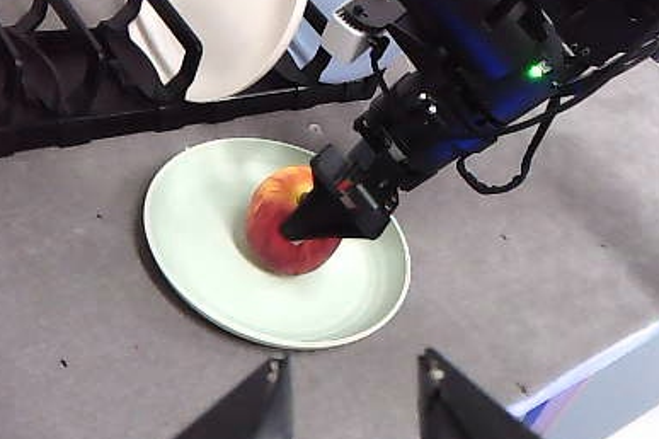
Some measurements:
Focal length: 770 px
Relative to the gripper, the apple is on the left.
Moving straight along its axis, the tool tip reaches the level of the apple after 38.3 centimeters.
